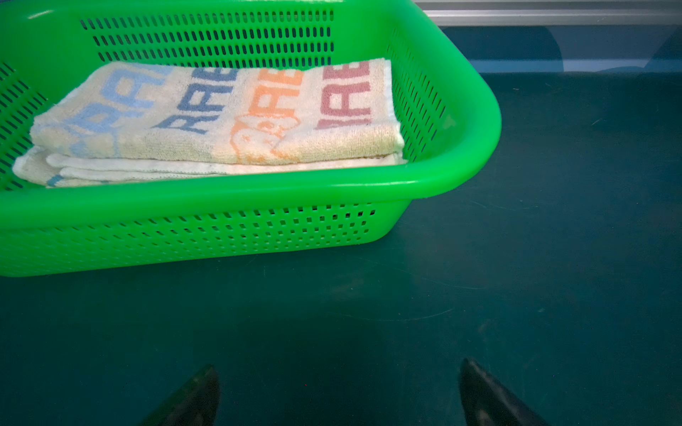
**Question:** How far sideways must you move the gripper to be aligned with the green basket located at (295,28)? Tell me briefly.
**Answer:** Roughly 4.2 cm left for the green basket located at (295,28).

**Question:** To point the jaws dead-on at the towel located at (256,116), how much should they move horizontally and vertically in the tool frame? Answer in a sentence.
**Answer:** The offset is 6.5 cm left and 7.2 cm up.

**Question:** What forward advance puts the fingertips level with the towel located at (256,116)? Tell me briefly.
**Answer:** Looks like 15.6 cm.

**Question:** Looking at this photo, what's the depth of the green basket located at (295,28)? Tell me briefly.
**Answer:** 25.3 cm.

